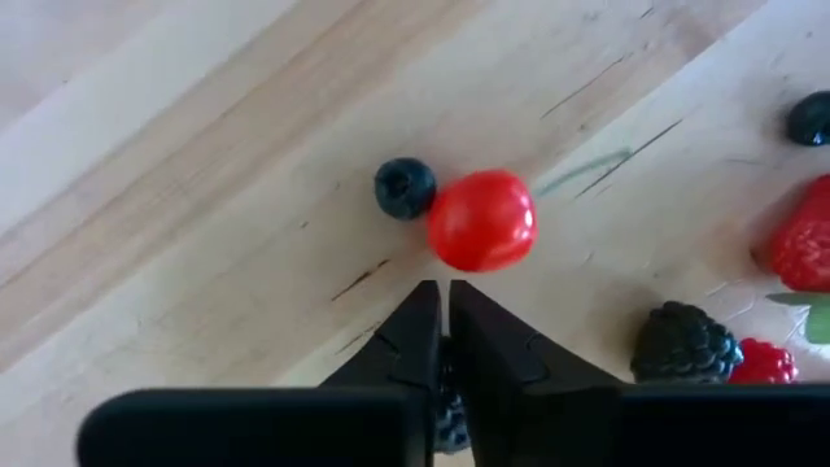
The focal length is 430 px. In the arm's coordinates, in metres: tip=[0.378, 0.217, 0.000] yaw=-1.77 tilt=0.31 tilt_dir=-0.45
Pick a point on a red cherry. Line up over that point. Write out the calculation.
Red cherry: pixel (483, 222)
Where the gripper would land: (449, 299)
Offset right in the image ≈ 0.005 m
Offset up in the image ≈ 0.021 m
Image right, in the arm's axes = (cos(yaw), sin(yaw)) = (cos(-1.77), sin(-1.77)) = (-0.198, -0.980)
Image up, in the arm's axes = (-sin(yaw), cos(yaw)) = (0.980, -0.198)
Move = offset right × image right + offset up × image up = 0.005 × (-0.198, -0.980) + 0.021 × (0.980, -0.198) = (0.020, -0.009) m
Target = tip + move = (0.378, 0.217) + (0.020, -0.009) = (0.398, 0.208) m
Length of the move = √(0.020² + (-0.009)²) = 0.022 m
Lined up to begin with (within 0.02 m)? 0.022 ≥ 0.02, so no
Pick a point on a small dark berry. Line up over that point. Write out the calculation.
Small dark berry: pixel (405, 186)
Where the gripper would land: (449, 299)
Offset right in the image ≈ -0.012 m
Offset up in the image ≈ 0.030 m
Image right, in the arm's axes = (cos(yaw), sin(yaw)) = (cos(-1.77), sin(-1.77)) = (-0.198, -0.980)
Image up, in the arm's axes = (-sin(yaw), cos(yaw)) = (0.980, -0.198)
Move = offset right × image right + offset up × image up = -0.012 × (-0.198, -0.980) + 0.030 × (0.980, -0.198) = (0.032, 0.006) m
Target = tip + move = (0.378, 0.217) + (0.032, 0.006) = (0.410, 0.223) m
Length of the move = √(0.032² + 0.006²) = 0.033 m
Lined up to begin with (within 0.02 m)? 0.033 ≥ 0.02, so no
